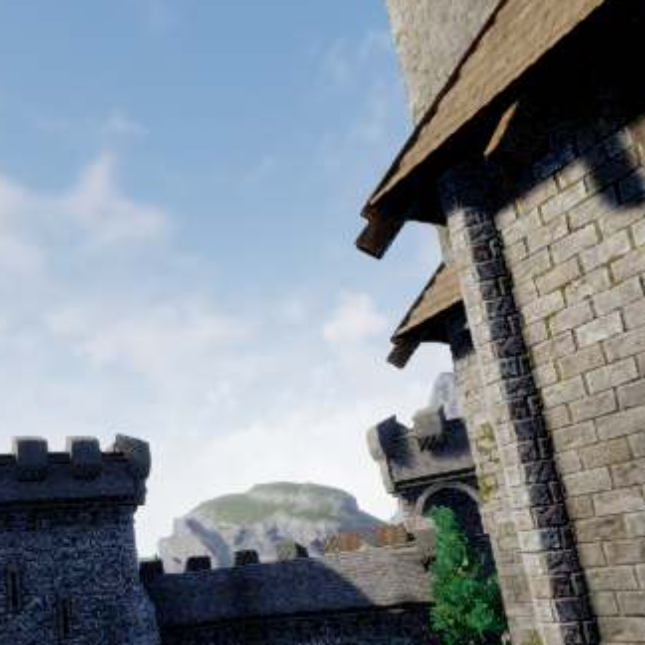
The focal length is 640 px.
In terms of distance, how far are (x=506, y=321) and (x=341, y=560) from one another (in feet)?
85.1

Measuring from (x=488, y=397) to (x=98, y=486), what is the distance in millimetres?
25757

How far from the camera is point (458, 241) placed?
21.7 ft

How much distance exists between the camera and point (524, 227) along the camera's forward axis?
6293 mm

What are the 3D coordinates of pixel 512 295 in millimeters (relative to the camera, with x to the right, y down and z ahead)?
(1628, -163, 6282)

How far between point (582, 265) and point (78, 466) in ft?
85.8

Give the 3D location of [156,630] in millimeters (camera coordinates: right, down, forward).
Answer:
(-7648, 14400, 27031)

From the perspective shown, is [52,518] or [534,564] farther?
[52,518]

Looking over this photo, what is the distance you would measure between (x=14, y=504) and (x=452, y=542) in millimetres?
18343

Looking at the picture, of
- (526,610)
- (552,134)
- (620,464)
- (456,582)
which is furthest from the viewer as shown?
(456,582)

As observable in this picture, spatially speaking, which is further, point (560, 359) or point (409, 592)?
point (409, 592)

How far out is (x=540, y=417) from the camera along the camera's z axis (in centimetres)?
585

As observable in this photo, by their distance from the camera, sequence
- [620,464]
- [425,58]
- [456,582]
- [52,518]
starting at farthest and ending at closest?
[52,518] > [456,582] > [425,58] > [620,464]

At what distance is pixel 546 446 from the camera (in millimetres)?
5761

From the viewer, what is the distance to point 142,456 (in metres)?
29.4

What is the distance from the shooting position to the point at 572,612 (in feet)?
17.3

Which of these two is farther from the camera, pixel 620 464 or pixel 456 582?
pixel 456 582

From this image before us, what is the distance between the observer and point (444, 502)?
1457 inches

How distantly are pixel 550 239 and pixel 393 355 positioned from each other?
5063 millimetres

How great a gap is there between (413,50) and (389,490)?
1017 inches

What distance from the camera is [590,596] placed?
209 inches

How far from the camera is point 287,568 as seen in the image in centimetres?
3043

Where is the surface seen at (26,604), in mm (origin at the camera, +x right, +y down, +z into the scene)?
(-12744, 12197, 24279)
